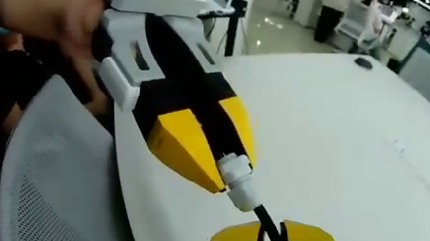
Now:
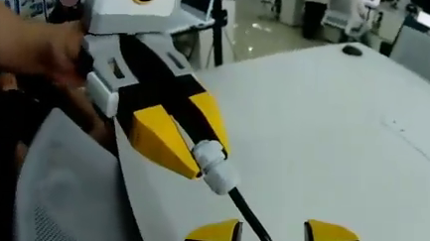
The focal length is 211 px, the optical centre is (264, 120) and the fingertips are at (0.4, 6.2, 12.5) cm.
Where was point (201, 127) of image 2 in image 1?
[229, 138]
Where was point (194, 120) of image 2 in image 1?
[222, 129]
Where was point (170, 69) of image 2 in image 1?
[200, 64]
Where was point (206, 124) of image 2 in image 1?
[235, 135]
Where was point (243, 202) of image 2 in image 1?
[267, 216]
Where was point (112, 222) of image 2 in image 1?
[100, 203]
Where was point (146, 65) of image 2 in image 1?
[174, 57]
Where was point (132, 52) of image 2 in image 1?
[159, 37]
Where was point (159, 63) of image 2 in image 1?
[188, 56]
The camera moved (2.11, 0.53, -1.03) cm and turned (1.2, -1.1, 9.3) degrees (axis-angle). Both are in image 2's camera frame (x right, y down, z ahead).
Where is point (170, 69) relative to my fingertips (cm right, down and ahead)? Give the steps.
Same point in image 1: (200, 64)
Lens distortion: too large to triangulate
Estimated depth ≈ 14.6 cm
Right of the camera ≈ -7.2 cm
Down from the camera ≈ -3.9 cm
From the fingertips = (right, down, depth) - fingertips = (-7.2, -3.9, 14.6) - (0.4, 6.2, 12.5) = (-7.6, -10.1, 2.1) cm
Between the fingers? no
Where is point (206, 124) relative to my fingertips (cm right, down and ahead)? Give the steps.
Same point in image 1: (235, 135)
Lens distortion: too large to triangulate
Estimated depth ≈ 13.6 cm
Right of the camera ≈ -3.9 cm
Down from the camera ≈ 0.2 cm
From the fingertips = (right, down, depth) - fingertips = (-3.9, 0.2, 13.6) - (0.4, 6.2, 12.5) = (-4.3, -6.0, 1.1) cm
Between the fingers? no
